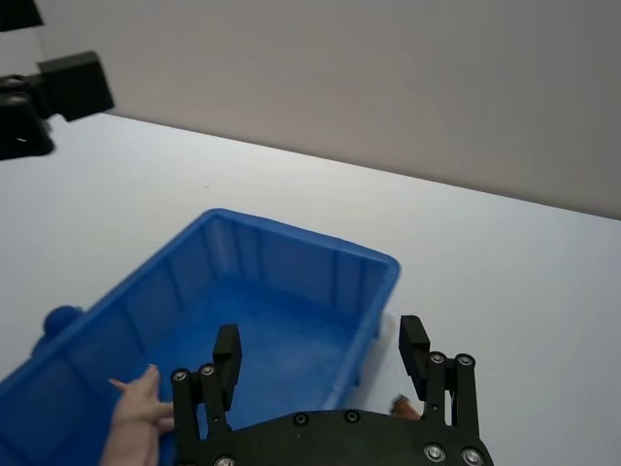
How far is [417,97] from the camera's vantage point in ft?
1.570

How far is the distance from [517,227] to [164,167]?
18.75 inches

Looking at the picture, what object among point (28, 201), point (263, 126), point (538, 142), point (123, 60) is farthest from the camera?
point (123, 60)

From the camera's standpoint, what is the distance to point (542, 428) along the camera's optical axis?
26.0 centimetres

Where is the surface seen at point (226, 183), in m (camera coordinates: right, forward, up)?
(-0.112, 0.521, 0.069)

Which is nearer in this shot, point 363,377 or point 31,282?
point 363,377

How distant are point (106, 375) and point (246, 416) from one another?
4.12 inches

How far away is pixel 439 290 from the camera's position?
0.361 meters

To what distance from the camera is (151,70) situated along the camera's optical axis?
0.637 m

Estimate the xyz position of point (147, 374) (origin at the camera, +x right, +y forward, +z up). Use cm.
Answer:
(-11.3, 26.5, -9.8)

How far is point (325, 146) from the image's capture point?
58.0 cm

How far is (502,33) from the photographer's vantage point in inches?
15.82

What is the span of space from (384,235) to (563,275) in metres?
0.180

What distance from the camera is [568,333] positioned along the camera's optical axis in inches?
12.63

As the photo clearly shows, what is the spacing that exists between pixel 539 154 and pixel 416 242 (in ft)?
0.630

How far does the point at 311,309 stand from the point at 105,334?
0.538ft

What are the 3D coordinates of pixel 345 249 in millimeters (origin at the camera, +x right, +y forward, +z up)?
(30, 301, -13)

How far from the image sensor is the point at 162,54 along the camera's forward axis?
60.9 cm

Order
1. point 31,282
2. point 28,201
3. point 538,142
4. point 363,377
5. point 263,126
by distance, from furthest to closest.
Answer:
1. point 263,126
2. point 28,201
3. point 538,142
4. point 31,282
5. point 363,377

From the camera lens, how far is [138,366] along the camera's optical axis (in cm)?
29.4

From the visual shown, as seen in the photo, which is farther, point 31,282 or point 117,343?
point 31,282

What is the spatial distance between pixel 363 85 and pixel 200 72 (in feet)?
0.883
